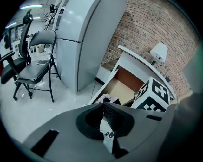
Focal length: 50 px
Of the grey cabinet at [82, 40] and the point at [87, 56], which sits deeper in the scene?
the point at [87, 56]
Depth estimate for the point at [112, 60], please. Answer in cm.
around 76.8 cm
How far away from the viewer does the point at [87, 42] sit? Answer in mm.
around 324 mm
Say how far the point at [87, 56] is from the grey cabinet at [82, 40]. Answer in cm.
around 17.1 cm
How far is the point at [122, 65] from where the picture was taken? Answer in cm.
around 24.9 cm
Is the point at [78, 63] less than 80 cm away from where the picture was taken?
yep
